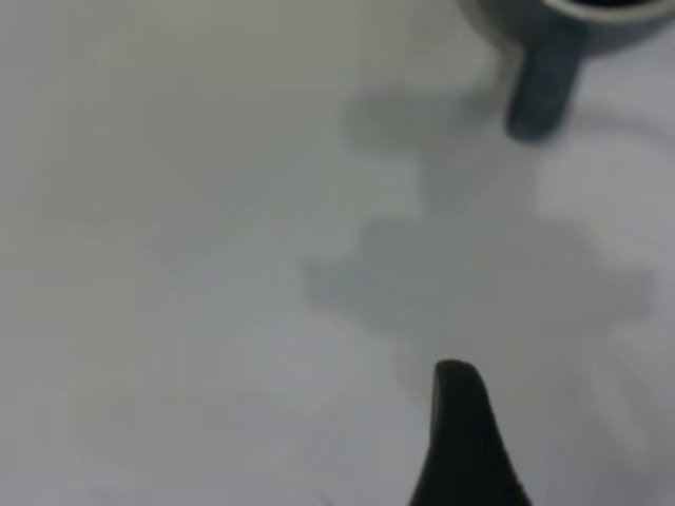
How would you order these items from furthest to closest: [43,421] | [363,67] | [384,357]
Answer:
[43,421]
[384,357]
[363,67]

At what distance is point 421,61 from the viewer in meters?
0.291

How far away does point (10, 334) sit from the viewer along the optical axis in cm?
35.7

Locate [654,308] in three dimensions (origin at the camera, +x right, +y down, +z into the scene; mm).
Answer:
(142, 22, 299)

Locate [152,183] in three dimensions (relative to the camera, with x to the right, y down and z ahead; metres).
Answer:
(-0.096, -0.038, 0.324)

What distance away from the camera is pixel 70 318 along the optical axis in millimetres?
348

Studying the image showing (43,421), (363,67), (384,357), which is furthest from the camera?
(43,421)

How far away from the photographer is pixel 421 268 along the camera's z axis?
0.312 metres

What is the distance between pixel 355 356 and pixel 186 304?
9.2 cm

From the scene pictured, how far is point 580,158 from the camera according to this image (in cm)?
29.0

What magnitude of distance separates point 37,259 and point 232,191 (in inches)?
4.51

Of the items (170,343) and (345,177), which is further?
(170,343)

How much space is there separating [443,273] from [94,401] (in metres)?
0.204

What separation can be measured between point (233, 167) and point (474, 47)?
0.408 feet

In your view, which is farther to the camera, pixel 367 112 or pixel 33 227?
pixel 33 227

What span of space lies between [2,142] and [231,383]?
16.9cm

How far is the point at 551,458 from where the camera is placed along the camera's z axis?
324 mm

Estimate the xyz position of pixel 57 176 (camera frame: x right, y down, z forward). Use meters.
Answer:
(-0.146, -0.043, 0.331)

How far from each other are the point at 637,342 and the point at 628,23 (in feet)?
0.465

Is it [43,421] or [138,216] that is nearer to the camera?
[138,216]

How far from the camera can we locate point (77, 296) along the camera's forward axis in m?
0.345

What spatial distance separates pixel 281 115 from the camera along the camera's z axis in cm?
30.6

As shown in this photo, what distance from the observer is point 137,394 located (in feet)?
1.157
